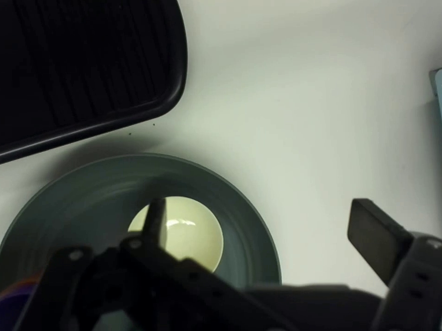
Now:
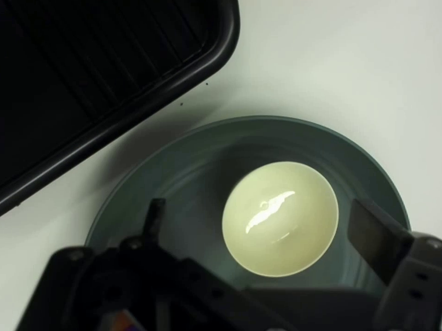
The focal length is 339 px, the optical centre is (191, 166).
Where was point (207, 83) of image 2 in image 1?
[154, 124]
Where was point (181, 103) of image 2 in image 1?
[129, 133]
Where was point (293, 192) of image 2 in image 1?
[192, 222]
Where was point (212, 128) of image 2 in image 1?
[141, 156]
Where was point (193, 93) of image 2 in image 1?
[141, 128]
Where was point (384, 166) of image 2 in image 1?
[279, 229]
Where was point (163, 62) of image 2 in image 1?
[123, 99]
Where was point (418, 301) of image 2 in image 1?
on the gripper
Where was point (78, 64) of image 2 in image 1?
[59, 82]
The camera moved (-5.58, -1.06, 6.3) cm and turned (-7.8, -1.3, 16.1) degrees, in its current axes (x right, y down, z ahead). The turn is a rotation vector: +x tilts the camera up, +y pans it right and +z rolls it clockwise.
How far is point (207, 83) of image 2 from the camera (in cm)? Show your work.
Same point in image 1: (154, 124)
Lens distortion: small
Without the rotation = (154, 124) rotated by (7.8, 1.3, -16.1) degrees = (144, 88)
Shift in x = 144 - 207 = -63 px
Pixels from centre = 144 - 191 = -47 px
Depth = (focal length * move right - pixels from centre * move ahead) / shift = (339 * (-5.58) - (-47) * 6.3) / (-63) = (-1891.62 - (-296.1)) / (-63) = -1595.52 / (-63) = 25.3 cm
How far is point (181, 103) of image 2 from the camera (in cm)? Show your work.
Same point in image 1: (129, 133)
Lens distortion: small
Without the rotation = (129, 133) rotated by (7.8, 1.3, -16.1) degrees = (122, 104)
Shift in x = 122 - 181 = -59 px
Pixels from centre = 122 - 191 = -69 px
Depth = (focal length * move right - pixels from centre * move ahead) / shift = (339 * (-5.58) - (-69) * 6.3) / (-59) = (-1891.62 - (-434.7)) / (-59) = -1456.92 / (-59) = 24.7 cm
